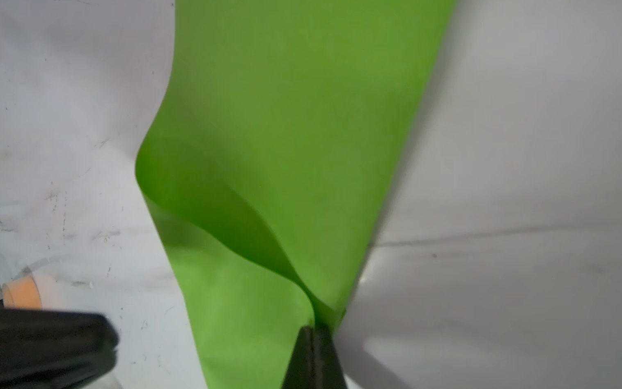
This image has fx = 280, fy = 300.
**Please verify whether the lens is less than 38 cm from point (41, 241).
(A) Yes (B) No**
(A)

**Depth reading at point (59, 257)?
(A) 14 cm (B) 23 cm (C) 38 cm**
(B)

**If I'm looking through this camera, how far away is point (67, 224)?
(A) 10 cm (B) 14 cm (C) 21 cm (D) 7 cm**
(C)

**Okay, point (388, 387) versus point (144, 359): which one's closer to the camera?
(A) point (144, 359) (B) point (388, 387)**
(B)

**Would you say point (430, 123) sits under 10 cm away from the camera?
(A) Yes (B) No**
(A)

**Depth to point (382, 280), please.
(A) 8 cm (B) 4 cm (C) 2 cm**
(A)

